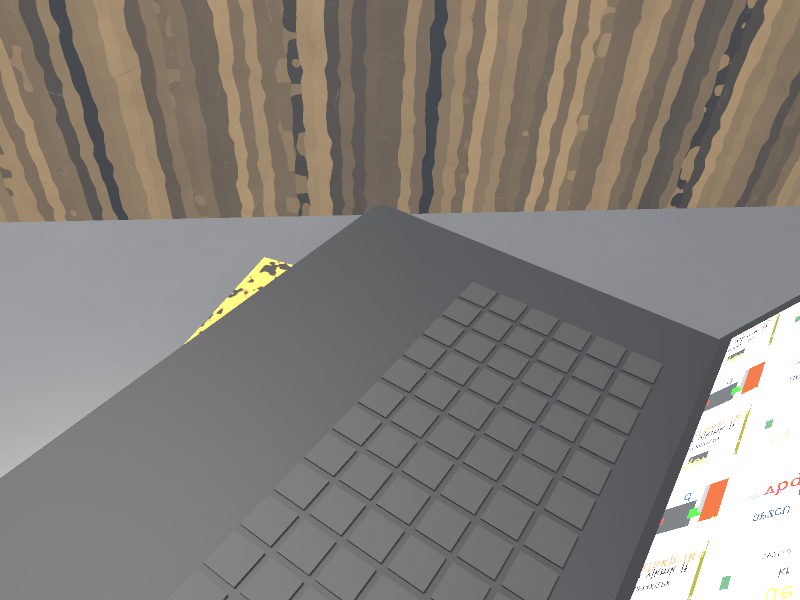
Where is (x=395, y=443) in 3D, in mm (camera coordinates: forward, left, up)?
(273, 2, -63)

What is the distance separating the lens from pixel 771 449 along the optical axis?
22.0cm

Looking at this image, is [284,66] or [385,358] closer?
[385,358]

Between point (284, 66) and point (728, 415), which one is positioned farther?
point (284, 66)

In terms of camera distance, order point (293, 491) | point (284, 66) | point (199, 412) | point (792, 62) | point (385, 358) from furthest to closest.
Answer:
point (792, 62) → point (284, 66) → point (385, 358) → point (199, 412) → point (293, 491)

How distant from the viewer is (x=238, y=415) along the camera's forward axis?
283mm

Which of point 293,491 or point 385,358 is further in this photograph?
point 385,358

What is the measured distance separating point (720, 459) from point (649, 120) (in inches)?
13.19

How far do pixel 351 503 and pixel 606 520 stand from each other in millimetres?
103

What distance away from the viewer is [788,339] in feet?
0.893

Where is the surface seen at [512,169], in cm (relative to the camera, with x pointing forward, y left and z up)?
(51.2, -9.3, 10.8)

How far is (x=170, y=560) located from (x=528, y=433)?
6.18 inches

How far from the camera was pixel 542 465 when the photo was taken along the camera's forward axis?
0.880 feet

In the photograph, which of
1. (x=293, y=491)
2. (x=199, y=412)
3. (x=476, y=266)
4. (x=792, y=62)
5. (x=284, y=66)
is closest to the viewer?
(x=293, y=491)

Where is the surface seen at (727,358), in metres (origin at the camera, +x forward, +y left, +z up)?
(0.307, -0.163, -0.029)

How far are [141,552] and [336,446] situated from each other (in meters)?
0.085

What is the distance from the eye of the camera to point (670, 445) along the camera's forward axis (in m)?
0.279

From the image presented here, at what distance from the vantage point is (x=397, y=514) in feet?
0.812

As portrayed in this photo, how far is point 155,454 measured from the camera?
26.6 centimetres

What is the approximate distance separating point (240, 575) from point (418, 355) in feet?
0.436

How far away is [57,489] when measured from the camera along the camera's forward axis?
25.1 centimetres

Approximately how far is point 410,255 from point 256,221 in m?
0.116

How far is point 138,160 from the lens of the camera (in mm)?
476
